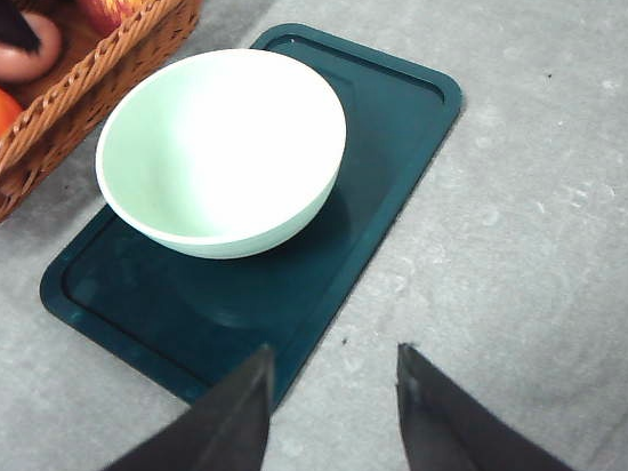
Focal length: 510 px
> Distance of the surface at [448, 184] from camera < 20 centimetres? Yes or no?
No.
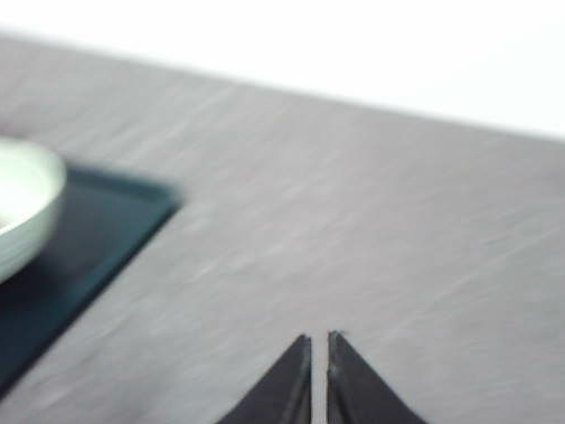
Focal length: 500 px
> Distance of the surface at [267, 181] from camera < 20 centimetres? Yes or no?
No.
